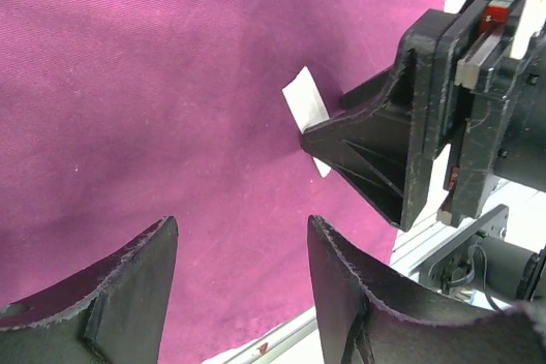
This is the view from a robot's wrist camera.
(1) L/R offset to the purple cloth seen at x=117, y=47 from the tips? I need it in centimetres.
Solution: 5.0 to the left
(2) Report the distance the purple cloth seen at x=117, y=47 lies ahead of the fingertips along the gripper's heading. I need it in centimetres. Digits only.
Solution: 5.8
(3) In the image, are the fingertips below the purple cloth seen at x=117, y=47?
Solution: yes
